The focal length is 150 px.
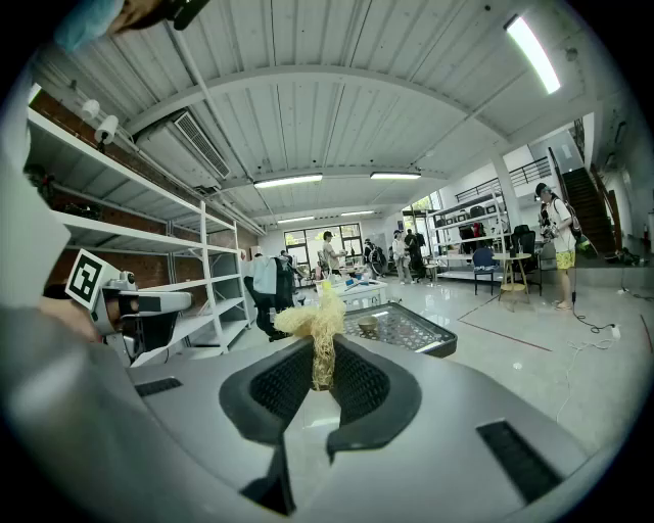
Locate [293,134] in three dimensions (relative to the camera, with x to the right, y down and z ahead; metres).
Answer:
(-0.445, -1.777, 1.853)

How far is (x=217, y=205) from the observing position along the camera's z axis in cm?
266.3

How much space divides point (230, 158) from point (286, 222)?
2.999m

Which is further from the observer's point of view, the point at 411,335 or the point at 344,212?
the point at 344,212

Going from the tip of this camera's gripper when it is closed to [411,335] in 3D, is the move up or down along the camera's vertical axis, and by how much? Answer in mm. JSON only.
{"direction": "down", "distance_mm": 316}

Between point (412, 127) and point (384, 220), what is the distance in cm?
363.1

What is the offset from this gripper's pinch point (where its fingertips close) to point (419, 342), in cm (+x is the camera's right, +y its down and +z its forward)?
(41.4, 31.4, 44.6)

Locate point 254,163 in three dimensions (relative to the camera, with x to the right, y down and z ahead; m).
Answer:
(-1.228, -1.649, 2.338)

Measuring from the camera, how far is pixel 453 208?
294.5 cm

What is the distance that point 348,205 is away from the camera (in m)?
4.753

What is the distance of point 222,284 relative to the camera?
98.53 inches

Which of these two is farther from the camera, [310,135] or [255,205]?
[255,205]

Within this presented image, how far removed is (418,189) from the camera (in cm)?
417.5

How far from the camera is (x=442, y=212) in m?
3.282

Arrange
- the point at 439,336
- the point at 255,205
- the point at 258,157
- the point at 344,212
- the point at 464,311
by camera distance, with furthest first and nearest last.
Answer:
the point at 344,212
the point at 255,205
the point at 258,157
the point at 464,311
the point at 439,336

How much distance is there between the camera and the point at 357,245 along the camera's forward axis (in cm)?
504.4

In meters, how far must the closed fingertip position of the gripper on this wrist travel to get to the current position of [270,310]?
1.597

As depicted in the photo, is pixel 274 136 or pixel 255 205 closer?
pixel 274 136

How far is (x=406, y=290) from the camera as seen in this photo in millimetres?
3428

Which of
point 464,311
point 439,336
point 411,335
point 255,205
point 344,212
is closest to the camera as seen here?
point 439,336

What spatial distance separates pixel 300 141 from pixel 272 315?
2456 millimetres

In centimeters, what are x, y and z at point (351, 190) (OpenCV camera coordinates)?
(72.5, -185.1, 402.6)

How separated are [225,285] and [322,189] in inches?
123.41

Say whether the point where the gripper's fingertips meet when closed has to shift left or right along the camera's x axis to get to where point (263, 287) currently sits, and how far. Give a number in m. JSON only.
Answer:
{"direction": "left", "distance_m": 0.569}

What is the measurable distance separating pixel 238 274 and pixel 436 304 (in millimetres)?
3494

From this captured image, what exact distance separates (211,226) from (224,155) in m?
1.147

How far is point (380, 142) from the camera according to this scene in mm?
2205
